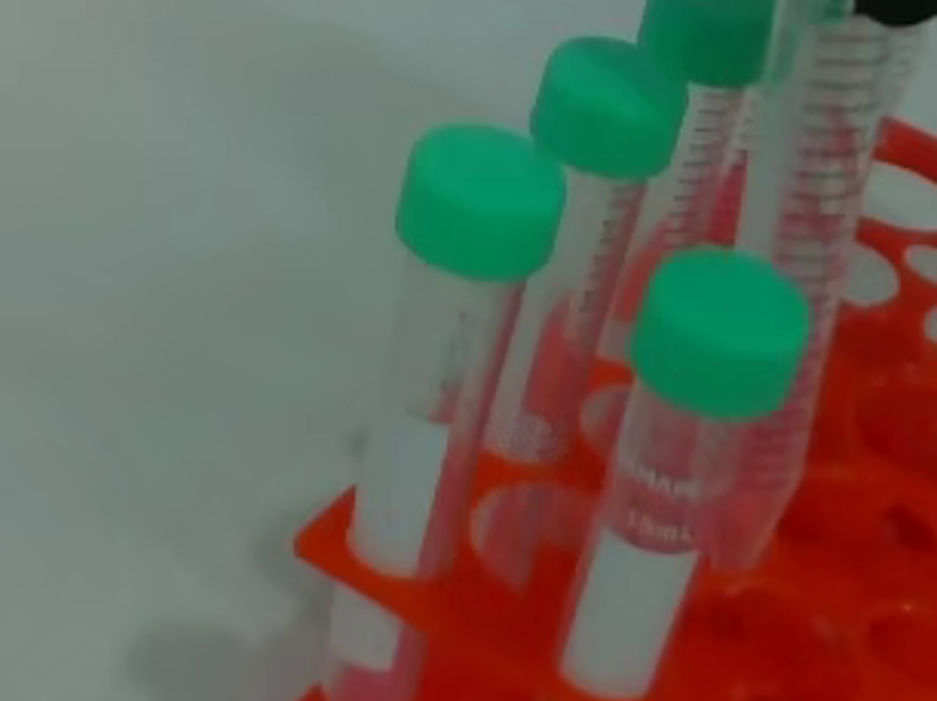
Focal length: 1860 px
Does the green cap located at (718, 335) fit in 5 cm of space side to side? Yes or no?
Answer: yes
